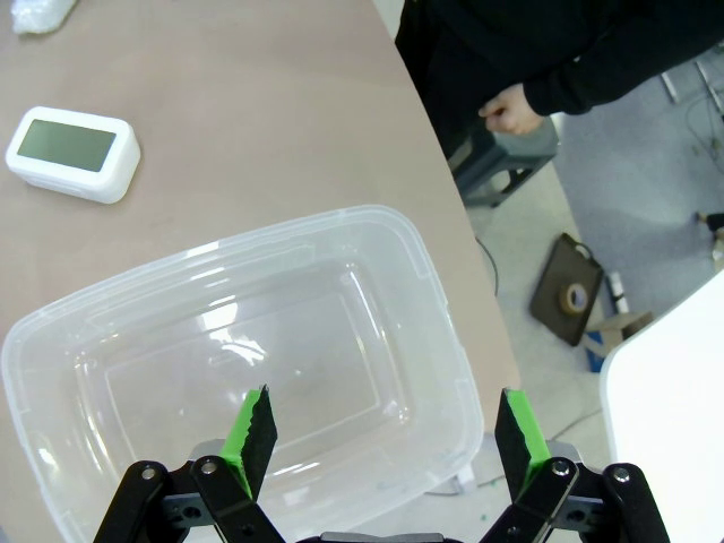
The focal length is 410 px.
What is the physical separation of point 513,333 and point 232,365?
1267 millimetres

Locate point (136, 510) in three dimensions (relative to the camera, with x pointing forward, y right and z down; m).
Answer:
(0.072, -0.051, 0.052)

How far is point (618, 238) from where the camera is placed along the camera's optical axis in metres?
1.66

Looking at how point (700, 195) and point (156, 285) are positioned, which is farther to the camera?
point (700, 195)

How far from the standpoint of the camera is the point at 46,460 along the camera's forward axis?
217mm

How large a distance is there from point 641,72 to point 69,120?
0.64 meters

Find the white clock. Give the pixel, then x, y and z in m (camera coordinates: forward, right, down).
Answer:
[71, 153], at (0.290, -0.261, -0.114)

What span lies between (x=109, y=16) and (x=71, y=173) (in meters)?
0.25

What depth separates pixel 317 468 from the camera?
0.34 metres

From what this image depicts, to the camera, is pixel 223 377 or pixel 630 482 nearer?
pixel 630 482

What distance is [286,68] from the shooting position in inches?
15.67

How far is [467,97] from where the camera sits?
61.3 centimetres

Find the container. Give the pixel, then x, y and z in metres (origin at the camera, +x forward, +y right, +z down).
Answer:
(227,375), at (0.339, -0.117, 0.083)

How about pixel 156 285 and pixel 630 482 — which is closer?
pixel 630 482

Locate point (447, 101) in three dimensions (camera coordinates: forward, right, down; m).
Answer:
(0.643, 0.144, -0.304)

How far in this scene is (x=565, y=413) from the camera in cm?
142.6

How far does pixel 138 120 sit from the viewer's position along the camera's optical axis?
35.2 cm

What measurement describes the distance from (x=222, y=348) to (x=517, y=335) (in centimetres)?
128.6

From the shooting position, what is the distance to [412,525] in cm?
129.0
